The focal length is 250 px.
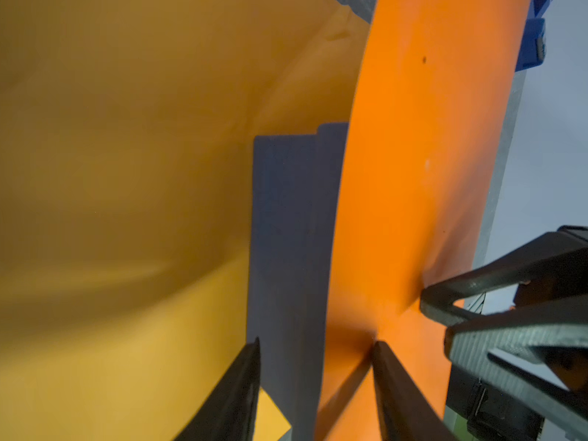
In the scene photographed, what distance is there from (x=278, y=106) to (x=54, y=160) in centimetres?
9.2

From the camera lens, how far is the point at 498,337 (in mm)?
91

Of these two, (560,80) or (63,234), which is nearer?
(63,234)

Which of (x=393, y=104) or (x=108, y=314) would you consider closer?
(x=393, y=104)

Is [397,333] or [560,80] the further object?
[560,80]

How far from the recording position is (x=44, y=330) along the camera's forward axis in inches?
3.78

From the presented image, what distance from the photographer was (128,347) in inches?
4.50

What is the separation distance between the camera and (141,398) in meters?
0.123

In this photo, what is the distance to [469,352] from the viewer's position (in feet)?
0.314

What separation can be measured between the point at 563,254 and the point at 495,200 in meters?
0.480

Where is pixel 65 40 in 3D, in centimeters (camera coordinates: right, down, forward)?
(-7.1, -5.2, 8.2)

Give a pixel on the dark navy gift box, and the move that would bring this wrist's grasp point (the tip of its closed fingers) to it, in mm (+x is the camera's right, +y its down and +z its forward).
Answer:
[285, 229], offset (-9, -46, 14)

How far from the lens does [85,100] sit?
0.088 meters

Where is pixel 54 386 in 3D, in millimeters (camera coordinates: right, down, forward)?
(-90, 59, 102)

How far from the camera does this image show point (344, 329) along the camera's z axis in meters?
0.081

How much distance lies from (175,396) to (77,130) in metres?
0.122

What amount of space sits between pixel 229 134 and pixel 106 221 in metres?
0.060

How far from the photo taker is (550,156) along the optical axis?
44.5cm
